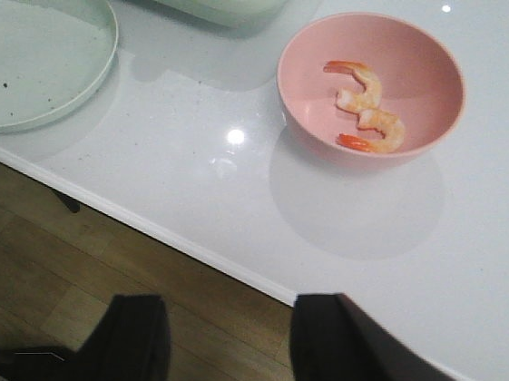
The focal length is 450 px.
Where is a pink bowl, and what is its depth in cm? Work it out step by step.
Pixel: (420, 77)
Edge pixels: (283, 108), (458, 69)
Size in pixels = √((458 - 283)² + (108 - 69)²) = 179 px
Real size ≈ 13.6 cm
Distance from the camera = focal length · real size / size in pixels = 450 · 13.6 / 179 = 34.2 cm
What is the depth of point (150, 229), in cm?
33.8
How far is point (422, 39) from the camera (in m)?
0.347
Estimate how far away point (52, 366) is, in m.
0.935
